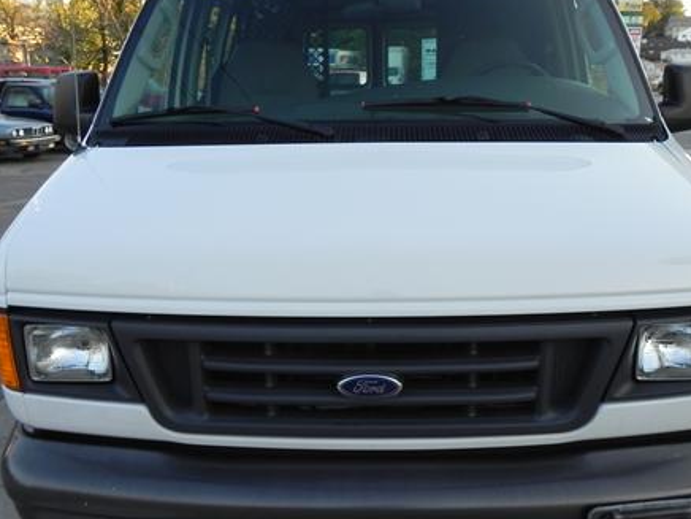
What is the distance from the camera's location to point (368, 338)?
1.89 meters

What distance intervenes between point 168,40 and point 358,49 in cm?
84

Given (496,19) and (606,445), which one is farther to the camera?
(496,19)

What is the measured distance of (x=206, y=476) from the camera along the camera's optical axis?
1994 mm

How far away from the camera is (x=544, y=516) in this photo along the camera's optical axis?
1.89 meters

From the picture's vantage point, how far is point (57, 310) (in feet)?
6.63

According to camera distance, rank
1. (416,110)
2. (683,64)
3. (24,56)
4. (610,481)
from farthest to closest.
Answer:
(24,56), (683,64), (416,110), (610,481)

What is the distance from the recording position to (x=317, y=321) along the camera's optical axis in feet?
6.29

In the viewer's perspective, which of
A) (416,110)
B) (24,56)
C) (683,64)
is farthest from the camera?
(24,56)

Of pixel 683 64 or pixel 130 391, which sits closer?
pixel 130 391

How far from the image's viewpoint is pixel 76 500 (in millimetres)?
2003

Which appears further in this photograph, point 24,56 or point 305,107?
point 24,56

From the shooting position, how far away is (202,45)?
10.5 ft

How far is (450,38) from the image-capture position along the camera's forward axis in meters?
3.07

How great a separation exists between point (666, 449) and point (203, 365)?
1348 millimetres

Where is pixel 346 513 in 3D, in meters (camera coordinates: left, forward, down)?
(0.00, 1.90, 0.69)

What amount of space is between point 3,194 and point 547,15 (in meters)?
11.7

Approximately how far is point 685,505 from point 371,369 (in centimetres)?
94

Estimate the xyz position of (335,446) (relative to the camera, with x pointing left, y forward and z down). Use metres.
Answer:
(0.03, 2.00, 0.53)

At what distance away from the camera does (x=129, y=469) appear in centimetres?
203

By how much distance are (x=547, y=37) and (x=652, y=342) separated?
163 cm

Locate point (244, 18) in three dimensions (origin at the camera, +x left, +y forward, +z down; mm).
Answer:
(442, 3192, -1056)

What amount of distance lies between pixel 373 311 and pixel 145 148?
123 cm
